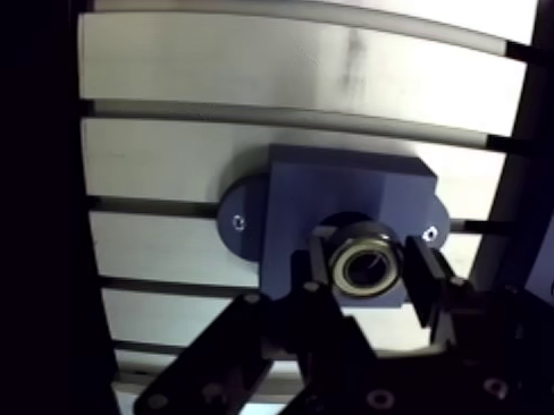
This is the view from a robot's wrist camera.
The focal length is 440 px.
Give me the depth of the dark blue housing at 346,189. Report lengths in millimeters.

186 mm.

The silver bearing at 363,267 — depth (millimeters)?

180 mm.

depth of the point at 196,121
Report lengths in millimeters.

196 mm.

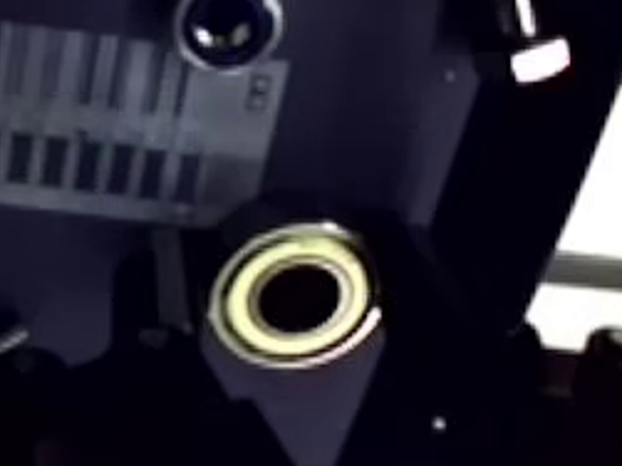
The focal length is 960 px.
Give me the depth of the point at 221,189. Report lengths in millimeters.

176 mm.

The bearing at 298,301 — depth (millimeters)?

182 mm.

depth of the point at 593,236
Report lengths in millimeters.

210 mm.

